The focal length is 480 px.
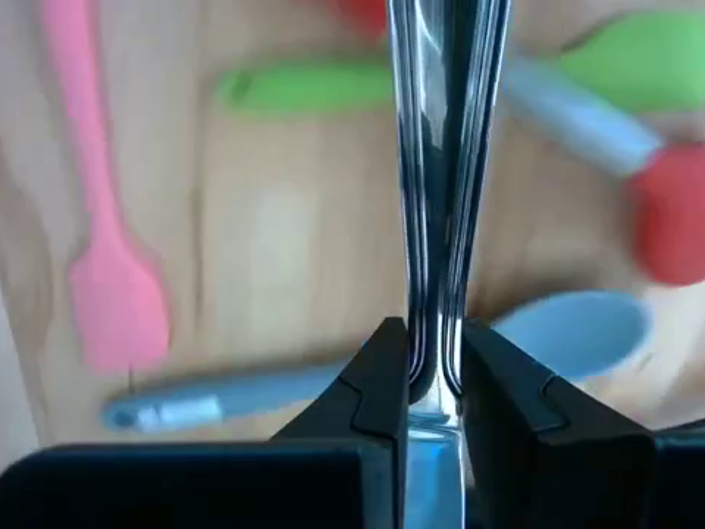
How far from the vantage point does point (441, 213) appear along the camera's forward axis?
0.10 m

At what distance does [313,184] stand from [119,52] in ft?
0.28

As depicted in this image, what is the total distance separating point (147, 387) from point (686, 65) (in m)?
0.29

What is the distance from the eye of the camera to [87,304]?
0.750 ft

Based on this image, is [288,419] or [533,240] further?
[288,419]

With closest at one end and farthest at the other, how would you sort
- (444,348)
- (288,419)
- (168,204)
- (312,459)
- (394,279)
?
(312,459), (444,348), (168,204), (394,279), (288,419)

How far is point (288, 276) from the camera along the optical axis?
228 mm

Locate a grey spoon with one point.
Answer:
[411,369]

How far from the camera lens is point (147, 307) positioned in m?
0.23

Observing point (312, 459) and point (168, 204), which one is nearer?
point (312, 459)

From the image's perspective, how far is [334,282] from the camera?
9.10 inches

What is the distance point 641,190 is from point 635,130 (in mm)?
28

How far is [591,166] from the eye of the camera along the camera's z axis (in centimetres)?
21.2

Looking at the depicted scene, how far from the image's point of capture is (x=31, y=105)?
0.19 meters

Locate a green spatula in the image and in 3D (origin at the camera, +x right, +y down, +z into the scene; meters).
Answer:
(617,62), at (0.113, -0.086, 0.193)

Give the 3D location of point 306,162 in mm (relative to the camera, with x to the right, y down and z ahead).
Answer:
(-19, -43, 205)

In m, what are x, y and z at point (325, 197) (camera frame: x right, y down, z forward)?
(-0.011, -0.029, 0.212)

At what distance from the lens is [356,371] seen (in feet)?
0.26

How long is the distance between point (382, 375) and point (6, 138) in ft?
0.64

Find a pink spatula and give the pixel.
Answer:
(110, 250)
